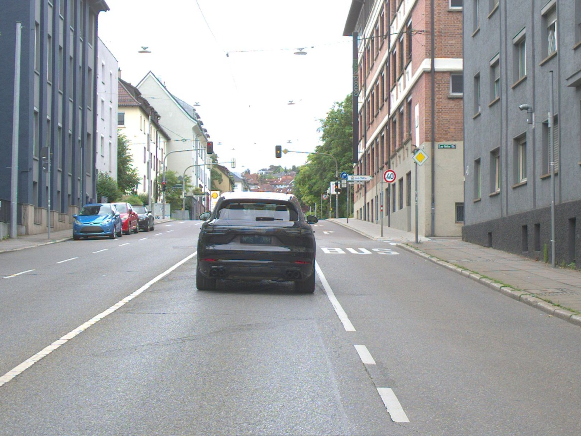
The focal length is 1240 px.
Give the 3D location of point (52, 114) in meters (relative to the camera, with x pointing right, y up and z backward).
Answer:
(-10.69, 4.59, -55.83)

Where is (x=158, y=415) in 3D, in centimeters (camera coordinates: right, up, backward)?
(-94, -139, -885)

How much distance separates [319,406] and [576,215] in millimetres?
18377

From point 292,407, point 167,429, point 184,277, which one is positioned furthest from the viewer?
point 184,277

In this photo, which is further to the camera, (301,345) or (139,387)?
(301,345)

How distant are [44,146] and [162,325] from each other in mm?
39676

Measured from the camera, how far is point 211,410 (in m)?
9.08

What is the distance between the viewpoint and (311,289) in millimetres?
20092

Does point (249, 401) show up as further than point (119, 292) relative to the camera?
No

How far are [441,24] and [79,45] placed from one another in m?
19.3

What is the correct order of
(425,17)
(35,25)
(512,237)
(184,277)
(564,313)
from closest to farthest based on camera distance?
(564,313) → (184,277) → (512,237) → (35,25) → (425,17)

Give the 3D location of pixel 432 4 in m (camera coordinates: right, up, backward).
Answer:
(6.29, 9.36, -54.93)

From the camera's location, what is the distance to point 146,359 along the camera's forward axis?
38.8 ft

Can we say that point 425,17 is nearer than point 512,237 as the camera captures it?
No

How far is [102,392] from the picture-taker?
387 inches

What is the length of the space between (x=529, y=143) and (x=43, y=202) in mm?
26676

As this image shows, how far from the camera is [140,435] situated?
8.10 metres

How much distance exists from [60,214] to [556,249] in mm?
34389

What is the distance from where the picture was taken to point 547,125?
98.6 ft

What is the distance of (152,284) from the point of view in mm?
21954

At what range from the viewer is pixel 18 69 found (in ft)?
174

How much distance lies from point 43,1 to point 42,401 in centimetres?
4591

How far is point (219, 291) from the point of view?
66.2 ft
